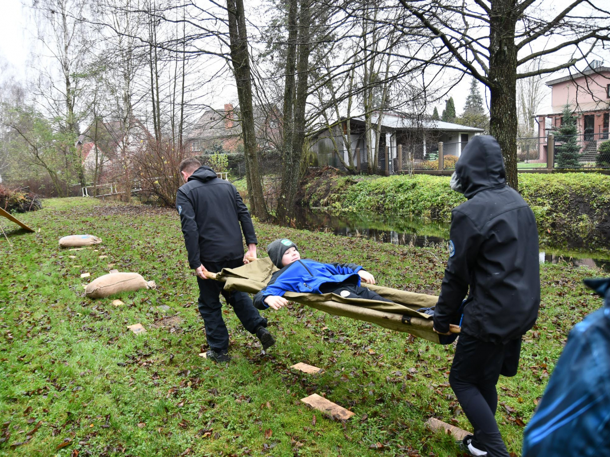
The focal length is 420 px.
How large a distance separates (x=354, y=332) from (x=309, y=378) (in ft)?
4.30

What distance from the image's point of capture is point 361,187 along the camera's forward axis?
23.9 m

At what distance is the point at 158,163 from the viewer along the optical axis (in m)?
18.4

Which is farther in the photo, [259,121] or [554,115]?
[554,115]

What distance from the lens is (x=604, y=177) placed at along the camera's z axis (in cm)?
1440

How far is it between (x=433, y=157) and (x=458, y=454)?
1097 inches

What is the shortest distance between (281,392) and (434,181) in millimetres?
17705

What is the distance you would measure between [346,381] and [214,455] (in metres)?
1.58

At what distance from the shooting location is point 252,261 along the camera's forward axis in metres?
4.77

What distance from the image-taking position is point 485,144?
2.63m

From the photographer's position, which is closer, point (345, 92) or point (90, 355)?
point (90, 355)

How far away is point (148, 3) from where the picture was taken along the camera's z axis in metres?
13.3

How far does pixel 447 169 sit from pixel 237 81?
1495cm

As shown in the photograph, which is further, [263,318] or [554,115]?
[554,115]

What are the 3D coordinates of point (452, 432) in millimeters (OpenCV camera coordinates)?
(1188, 1646, 3341)

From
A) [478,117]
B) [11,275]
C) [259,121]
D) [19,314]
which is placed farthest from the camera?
[478,117]

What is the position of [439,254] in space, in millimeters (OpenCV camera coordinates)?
(3354, 646, 10313)

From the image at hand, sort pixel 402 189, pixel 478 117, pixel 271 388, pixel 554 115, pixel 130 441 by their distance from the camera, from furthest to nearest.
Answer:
pixel 478 117
pixel 554 115
pixel 402 189
pixel 271 388
pixel 130 441

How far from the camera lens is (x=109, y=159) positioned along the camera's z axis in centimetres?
2607

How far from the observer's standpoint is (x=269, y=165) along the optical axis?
2402cm

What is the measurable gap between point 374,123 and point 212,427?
25.4 meters

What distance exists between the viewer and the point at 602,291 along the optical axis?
0.98 m

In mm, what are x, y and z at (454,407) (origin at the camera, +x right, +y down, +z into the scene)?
(1366, 1628, 3782)
